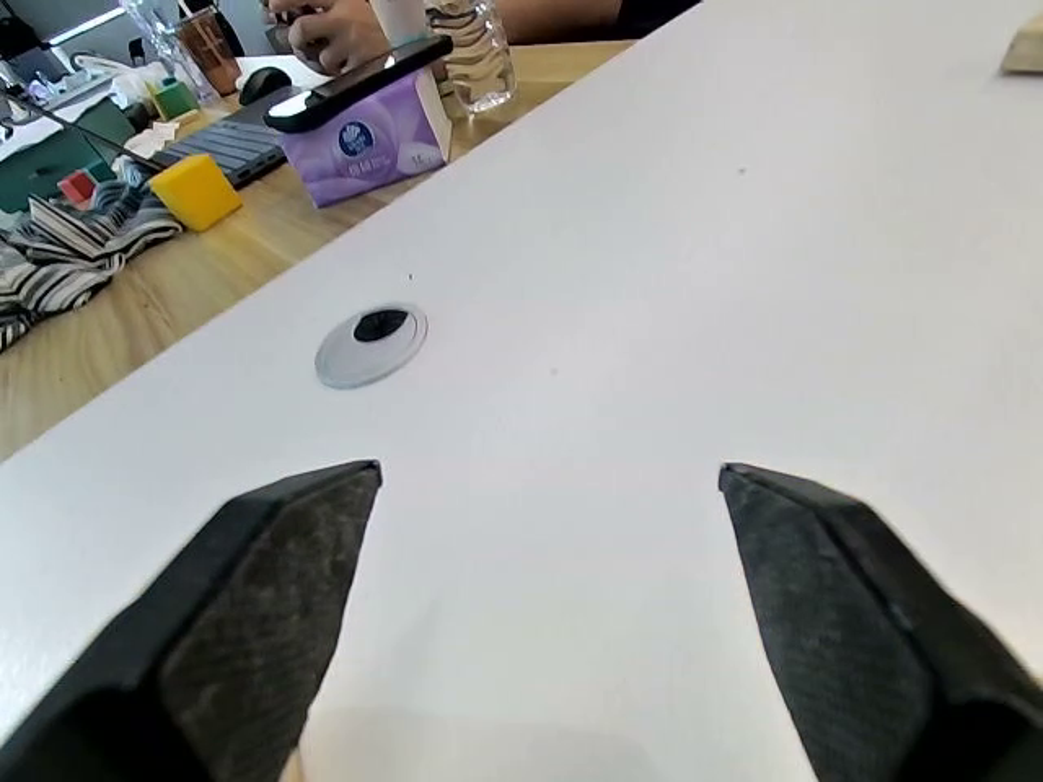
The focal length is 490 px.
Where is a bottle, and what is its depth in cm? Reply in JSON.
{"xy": [479, 65], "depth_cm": 46.1}
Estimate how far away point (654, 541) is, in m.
0.149
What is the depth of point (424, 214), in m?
0.334
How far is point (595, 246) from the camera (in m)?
0.256
